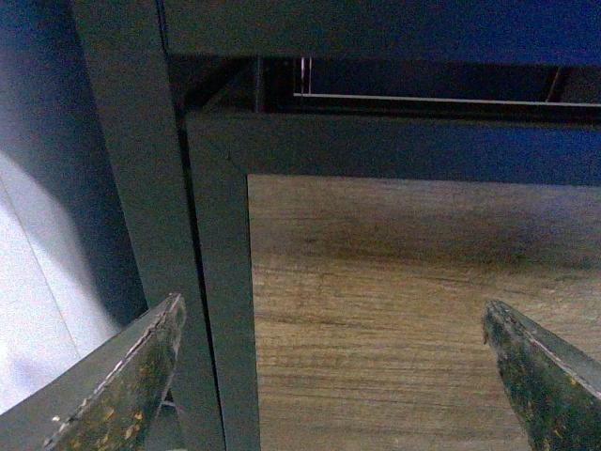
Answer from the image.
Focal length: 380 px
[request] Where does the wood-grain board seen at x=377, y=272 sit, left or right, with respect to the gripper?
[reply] right
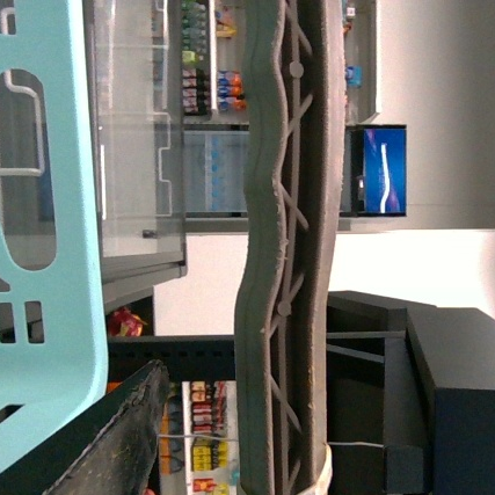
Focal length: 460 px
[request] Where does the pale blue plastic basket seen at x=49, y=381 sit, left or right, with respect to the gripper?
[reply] left
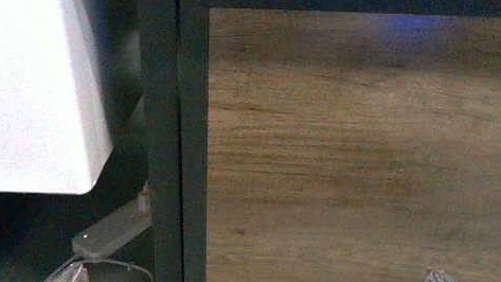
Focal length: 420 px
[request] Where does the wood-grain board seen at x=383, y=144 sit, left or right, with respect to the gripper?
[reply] right
